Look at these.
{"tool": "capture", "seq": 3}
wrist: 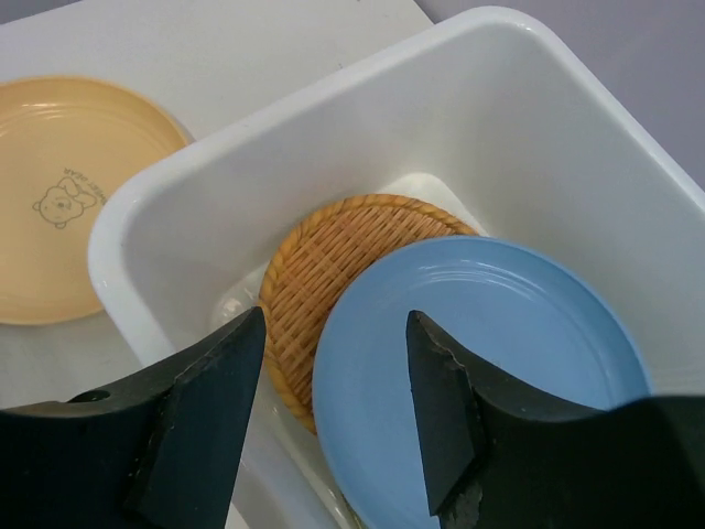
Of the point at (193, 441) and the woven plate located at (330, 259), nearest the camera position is the point at (193, 441).
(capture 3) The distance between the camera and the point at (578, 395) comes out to 26.9 cm.
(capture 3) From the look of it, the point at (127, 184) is 17.3 cm from the camera.
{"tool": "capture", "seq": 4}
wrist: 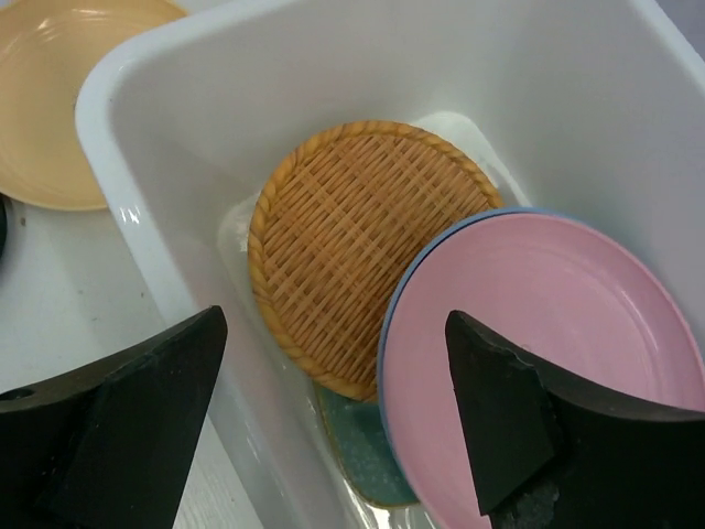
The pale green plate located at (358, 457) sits 26.5 cm from the camera.
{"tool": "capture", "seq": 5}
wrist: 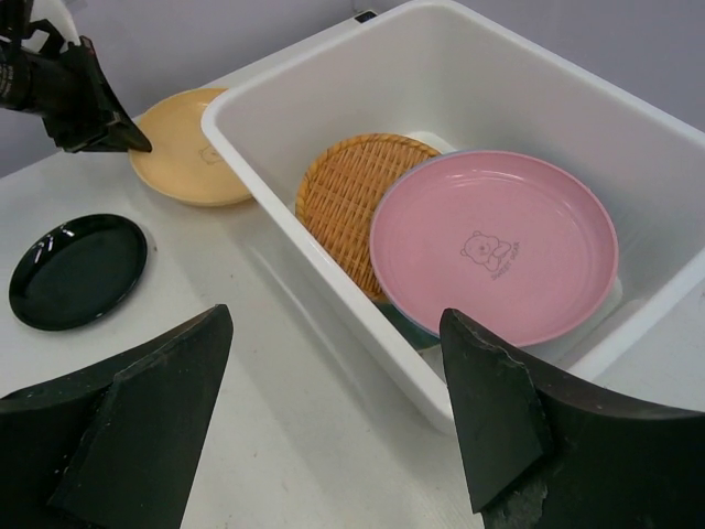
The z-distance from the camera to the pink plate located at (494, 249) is 37.3 cm.
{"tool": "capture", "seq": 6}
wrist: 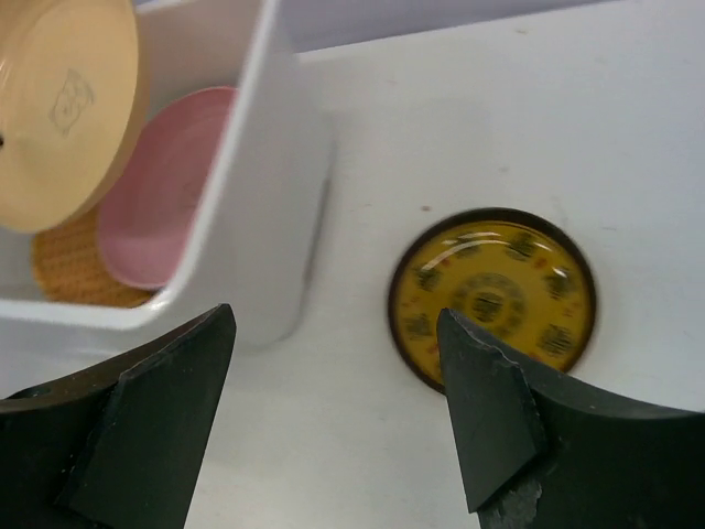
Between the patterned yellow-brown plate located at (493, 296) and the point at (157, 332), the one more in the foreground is the point at (157, 332).
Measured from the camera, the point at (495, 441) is 9.1 cm away.
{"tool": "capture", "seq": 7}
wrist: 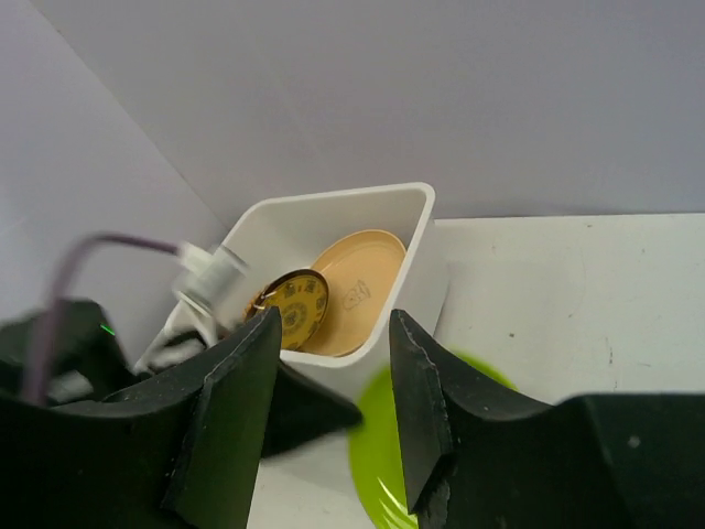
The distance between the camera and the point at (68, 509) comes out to 4.5 cm.
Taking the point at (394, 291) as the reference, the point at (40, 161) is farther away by 30.0 cm.
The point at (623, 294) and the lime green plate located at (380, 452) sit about 37.3 cm from each other.
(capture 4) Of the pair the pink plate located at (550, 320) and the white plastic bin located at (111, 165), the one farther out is the pink plate.
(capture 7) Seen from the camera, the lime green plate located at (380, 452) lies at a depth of 33.1 cm.
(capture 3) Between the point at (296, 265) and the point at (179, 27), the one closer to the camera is the point at (296, 265).
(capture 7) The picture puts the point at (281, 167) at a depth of 83.6 cm.
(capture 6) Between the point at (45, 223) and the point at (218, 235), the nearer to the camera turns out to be the point at (218, 235).
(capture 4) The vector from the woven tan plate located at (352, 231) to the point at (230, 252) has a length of 10.0 cm.
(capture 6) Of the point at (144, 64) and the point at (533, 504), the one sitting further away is the point at (144, 64).
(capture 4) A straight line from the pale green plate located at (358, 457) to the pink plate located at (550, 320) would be 14.6 cm long.
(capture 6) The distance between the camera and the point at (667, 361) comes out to 27.4 cm.
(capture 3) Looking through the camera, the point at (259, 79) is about 39.8 cm away.
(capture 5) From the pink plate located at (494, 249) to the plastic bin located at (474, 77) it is 18.5 cm.
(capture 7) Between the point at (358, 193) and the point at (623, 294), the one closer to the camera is the point at (623, 294).
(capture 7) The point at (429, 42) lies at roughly 53.0 cm from the camera.
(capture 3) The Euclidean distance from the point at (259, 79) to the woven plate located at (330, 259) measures 21.7 cm.
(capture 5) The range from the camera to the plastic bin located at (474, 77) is 43.1 cm.
